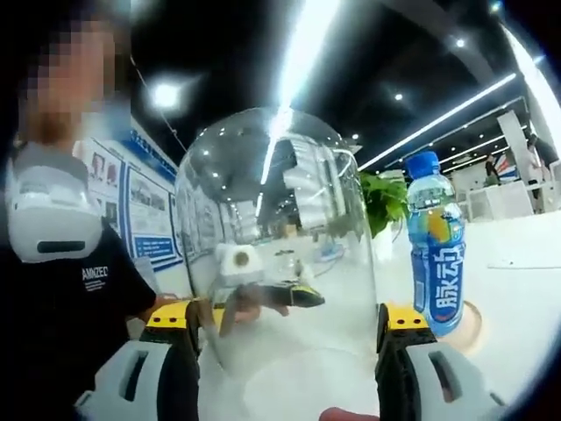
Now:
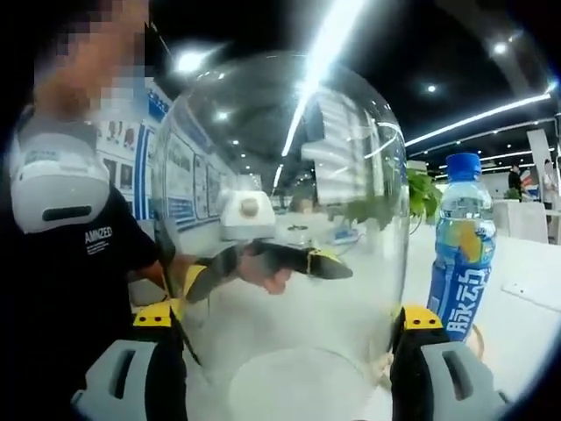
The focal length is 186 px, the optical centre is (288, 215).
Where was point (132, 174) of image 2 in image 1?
[117, 212]
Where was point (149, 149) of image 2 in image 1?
[132, 187]
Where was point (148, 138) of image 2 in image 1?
[130, 175]
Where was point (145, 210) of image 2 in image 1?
[132, 248]
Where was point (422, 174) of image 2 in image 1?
[397, 181]
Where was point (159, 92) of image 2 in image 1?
[138, 129]
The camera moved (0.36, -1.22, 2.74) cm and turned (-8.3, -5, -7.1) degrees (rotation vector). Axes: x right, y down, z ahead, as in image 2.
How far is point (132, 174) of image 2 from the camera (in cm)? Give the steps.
Match in image 1: (117, 212)
Lens distortion: too large to triangulate
Depth ≈ 125.8 cm
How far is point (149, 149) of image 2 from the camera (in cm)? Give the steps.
Match in image 1: (132, 187)
Lens distortion: too large to triangulate
Depth ≈ 151.7 cm
